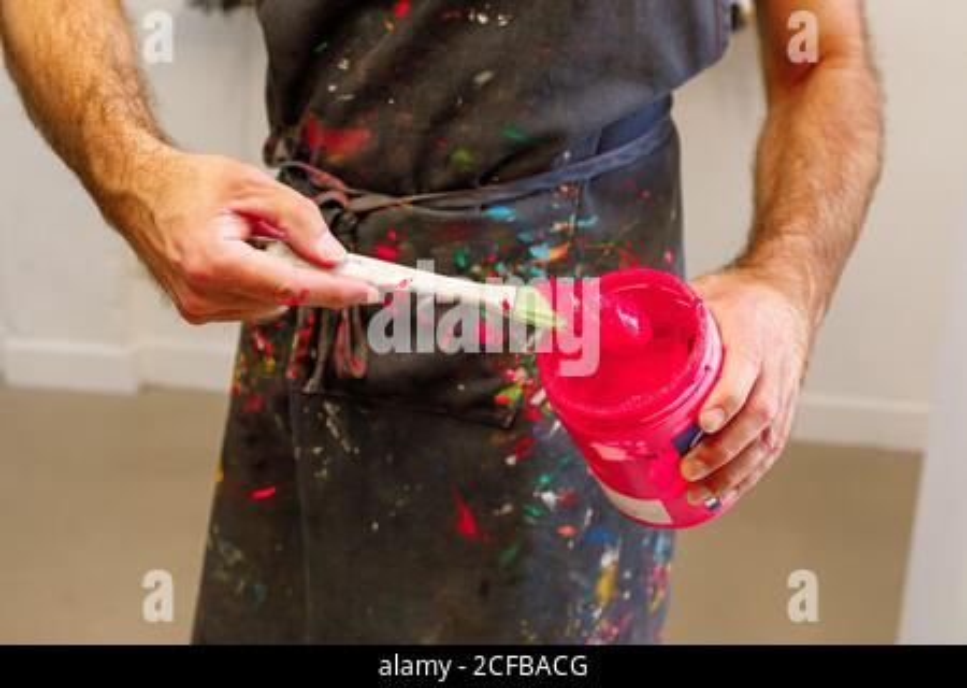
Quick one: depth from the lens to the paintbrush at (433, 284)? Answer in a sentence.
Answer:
In this image, the depth of the paintbrush at (433, 284) is roughly 103.7 cm.
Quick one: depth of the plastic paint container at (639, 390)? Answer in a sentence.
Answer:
In this image, the depth of the plastic paint container at (639, 390) is roughly 108.8 cm.
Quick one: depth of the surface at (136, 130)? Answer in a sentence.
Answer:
In this image, the depth of the surface at (136, 130) is roughly 111.4 cm.
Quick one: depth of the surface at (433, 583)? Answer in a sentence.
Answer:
In this image, the depth of the surface at (433, 583) is roughly 127.6 cm.
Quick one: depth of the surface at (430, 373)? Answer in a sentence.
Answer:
In this image, the depth of the surface at (430, 373) is roughly 121.7 cm.
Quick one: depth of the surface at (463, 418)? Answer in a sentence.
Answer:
In this image, the depth of the surface at (463, 418) is roughly 123.2 cm.
